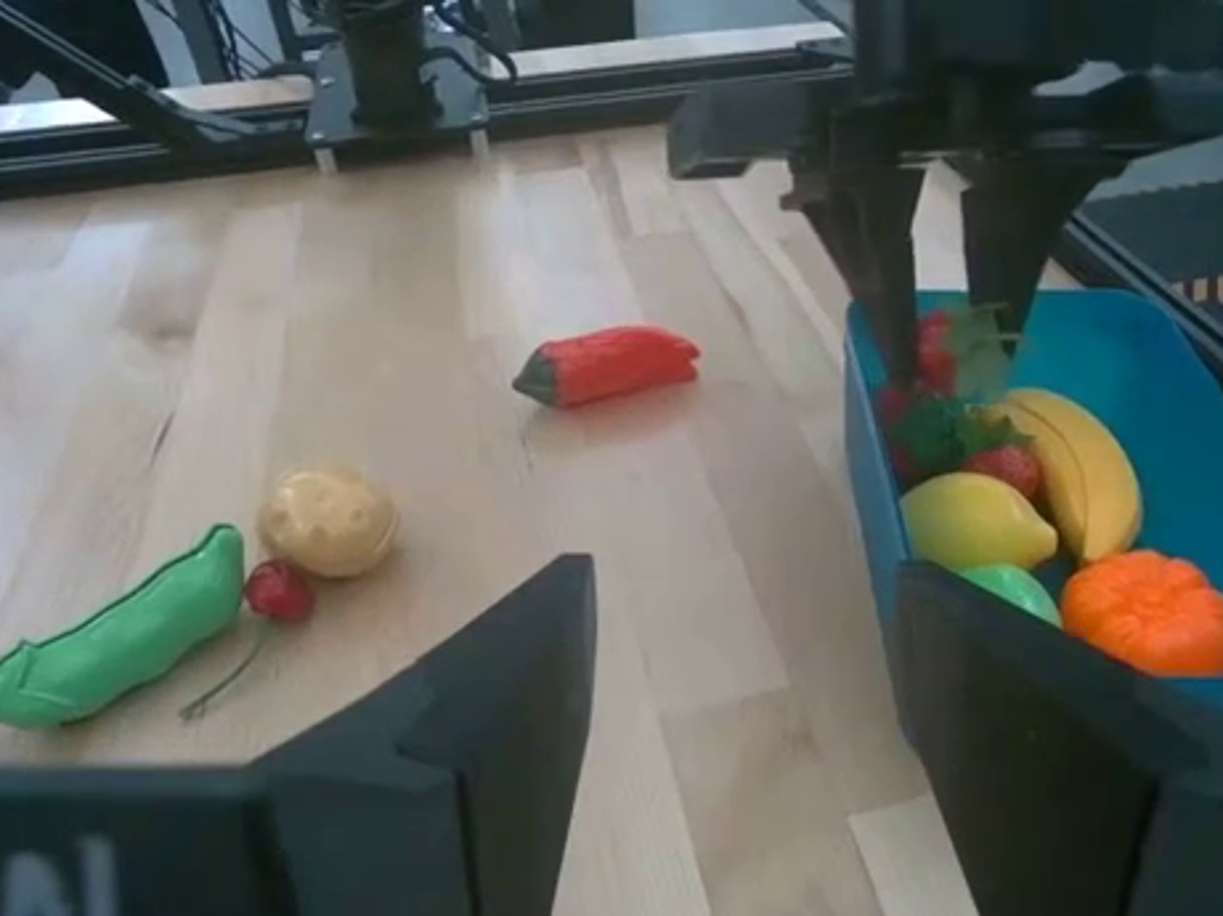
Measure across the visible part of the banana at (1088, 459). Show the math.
True size ≈ 3.0 cm
Edges: (1047, 482), (1117, 444)
Size in the image = sqrt((1117 - 1047)^2 + (482 - 444)^2) = 80 px
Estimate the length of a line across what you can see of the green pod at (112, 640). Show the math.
True size ≈ 2.8 cm
Edges: (96, 613), (138, 684)
Size in the image = sqrt((138 - 96)^2 + (684 - 613)^2) = 82 px
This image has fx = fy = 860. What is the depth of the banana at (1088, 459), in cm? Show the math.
Depth = focal length * true size / size in the image = 860 * 3.0 / 80 = 32.2 cm
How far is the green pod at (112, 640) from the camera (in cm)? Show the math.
Depth = focal length * true size / size in the image = 860 * 2.8 / 82 = 29.4 cm
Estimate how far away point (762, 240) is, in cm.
51.8
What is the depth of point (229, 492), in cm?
37.2
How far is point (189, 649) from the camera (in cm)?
30.0
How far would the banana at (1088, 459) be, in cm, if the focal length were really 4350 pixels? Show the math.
Depth = focal length * true size / size in the image = 4350 * 3.0 / 80 = 163.1 cm
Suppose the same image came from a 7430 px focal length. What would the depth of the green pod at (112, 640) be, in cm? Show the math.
Depth = focal length * true size / size in the image = 7430 * 2.8 / 82 = 253.7 cm
